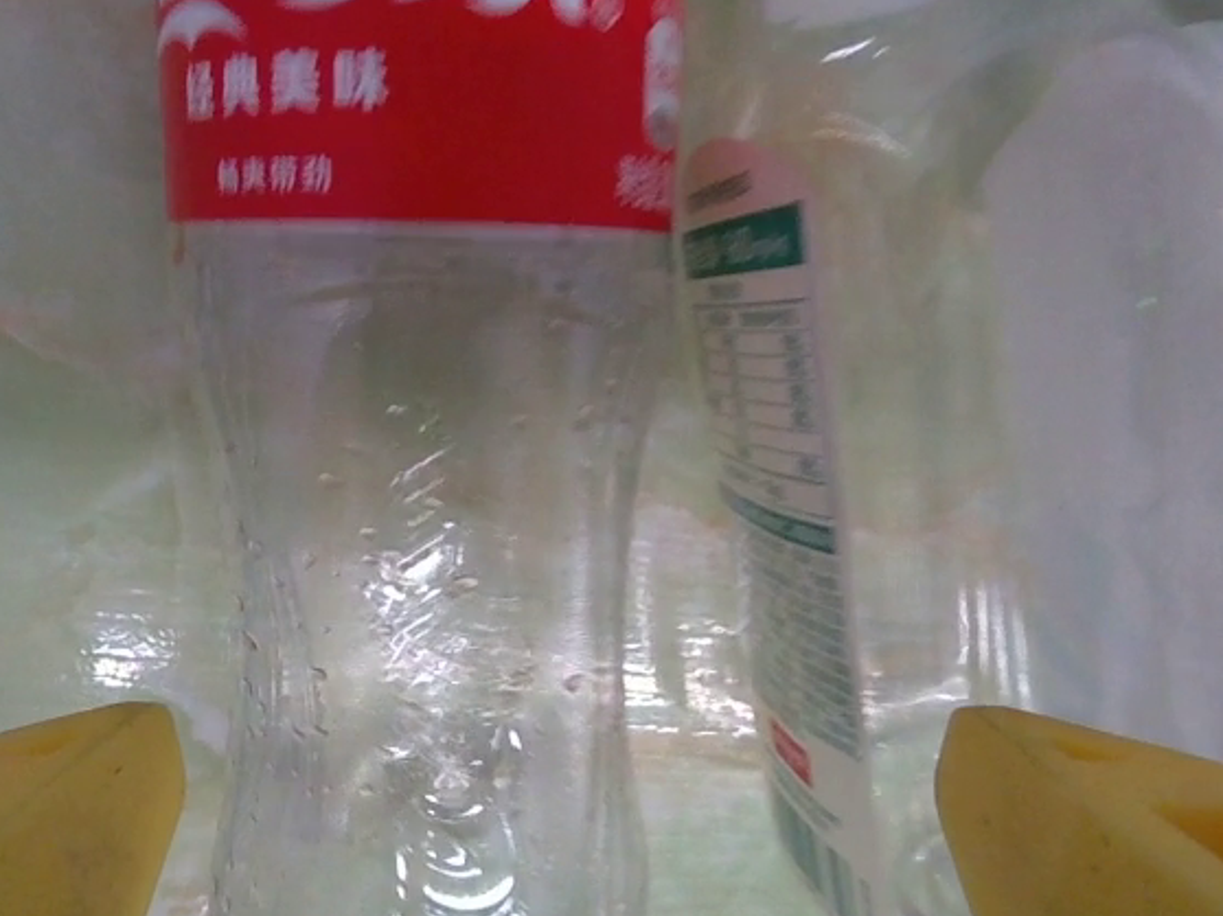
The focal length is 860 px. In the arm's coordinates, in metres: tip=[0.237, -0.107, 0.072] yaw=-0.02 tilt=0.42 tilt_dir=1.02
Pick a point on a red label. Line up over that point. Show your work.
Red label: pixel (375, 60)
Spot straight below the gripper: (485, 544)
Offset right in the picture ≈ -0.018 m
Offset up in the picture ≈ 0.069 m
Picture right, in the arm's axes = (cos(yaw), sin(yaw)) = (cos(-0.02), sin(-0.02)) = (1.000, -0.020)
Picture up, in the arm's axes = (-sin(yaw), cos(yaw)) = (0.020, 1.000)
Move = offset right × picture right + offset up × picture up = -0.018 × (1.000, -0.020) + 0.069 × (0.020, 1.000) = (-0.017, 0.069) m
New position = tip + move = (0.237, -0.107) + (-0.017, 0.069) = (0.220, -0.038) m
Distance to move = √((-0.017)² + 0.069²) = 0.071 m
Lined up to begin with (within 0.02 m)? 0.071 ≥ 0.02, so no
